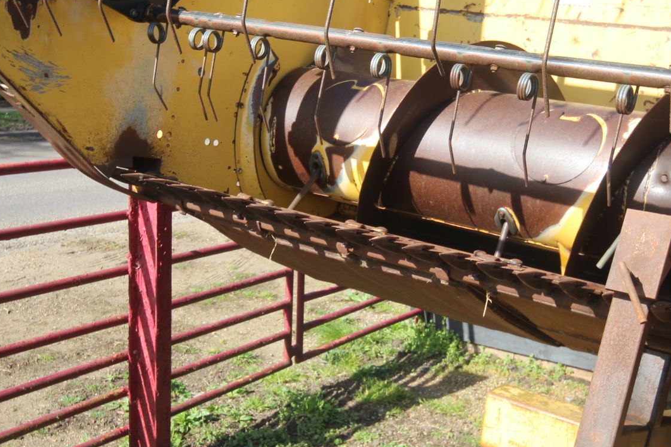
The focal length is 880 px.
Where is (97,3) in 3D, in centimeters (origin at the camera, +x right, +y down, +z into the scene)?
(-74, -68, 273)

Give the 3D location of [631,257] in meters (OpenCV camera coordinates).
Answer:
(0.63, 0.07, 1.88)

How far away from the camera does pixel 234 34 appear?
3022 millimetres

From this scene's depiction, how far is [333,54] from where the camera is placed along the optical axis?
2.77 metres

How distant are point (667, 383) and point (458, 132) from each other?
943 mm

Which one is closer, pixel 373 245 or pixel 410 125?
pixel 373 245

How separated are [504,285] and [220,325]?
96.6 inches

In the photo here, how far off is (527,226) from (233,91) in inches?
46.4

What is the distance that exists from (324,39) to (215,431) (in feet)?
8.69

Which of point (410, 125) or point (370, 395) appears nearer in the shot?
point (410, 125)

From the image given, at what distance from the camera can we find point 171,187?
2.55m

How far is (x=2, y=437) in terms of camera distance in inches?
133

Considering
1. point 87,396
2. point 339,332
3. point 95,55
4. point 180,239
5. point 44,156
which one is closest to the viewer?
point 95,55

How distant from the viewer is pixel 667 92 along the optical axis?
89.4 inches

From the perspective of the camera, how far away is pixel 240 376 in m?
5.00

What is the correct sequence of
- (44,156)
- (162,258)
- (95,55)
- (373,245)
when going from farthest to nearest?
(44,156) → (162,258) → (95,55) → (373,245)

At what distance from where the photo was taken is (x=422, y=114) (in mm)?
2785

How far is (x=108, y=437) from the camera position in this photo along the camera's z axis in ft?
12.4

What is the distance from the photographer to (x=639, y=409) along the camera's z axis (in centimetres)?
214

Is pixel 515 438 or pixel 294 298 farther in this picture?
pixel 294 298

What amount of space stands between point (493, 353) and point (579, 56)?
2725mm

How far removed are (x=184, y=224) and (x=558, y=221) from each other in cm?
721

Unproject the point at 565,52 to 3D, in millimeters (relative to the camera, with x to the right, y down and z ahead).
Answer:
(835, -621, 3231)
